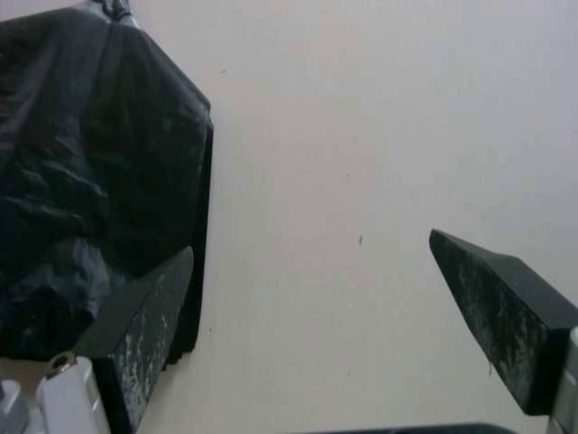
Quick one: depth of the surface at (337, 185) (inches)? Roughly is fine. Approximately 19 in.
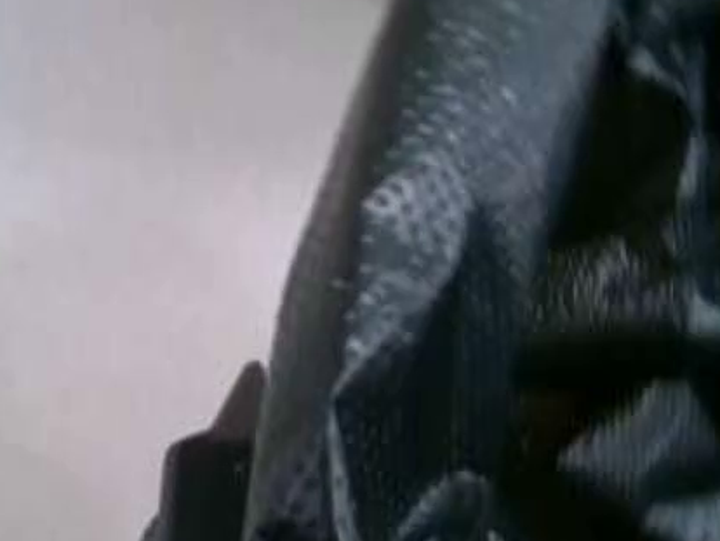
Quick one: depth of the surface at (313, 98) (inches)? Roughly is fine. Approximately 15 in.
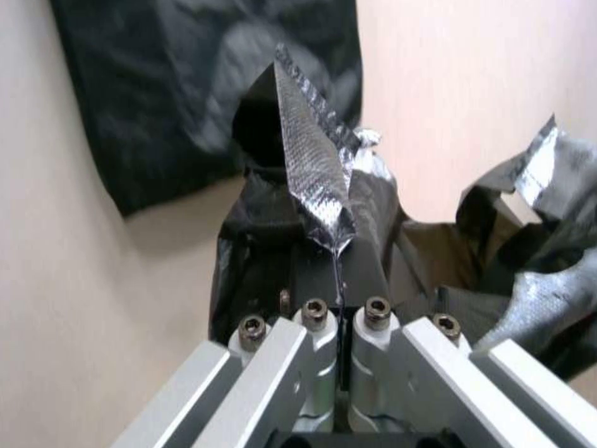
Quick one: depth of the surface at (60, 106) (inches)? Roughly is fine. Approximately 12 in.
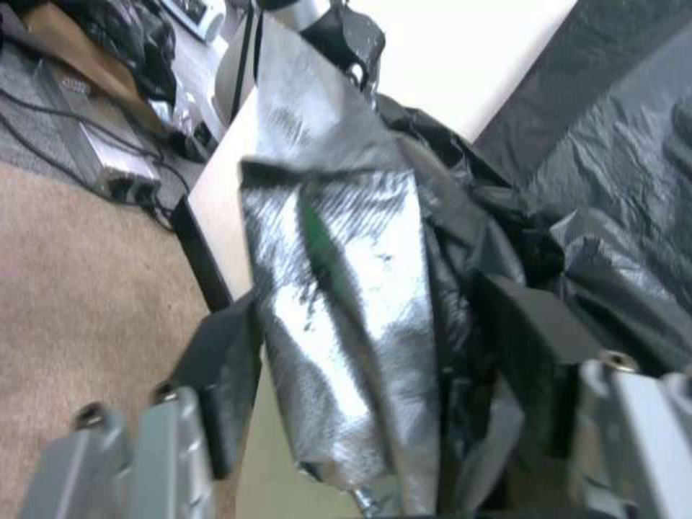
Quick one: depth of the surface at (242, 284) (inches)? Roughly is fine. Approximately 28 in.
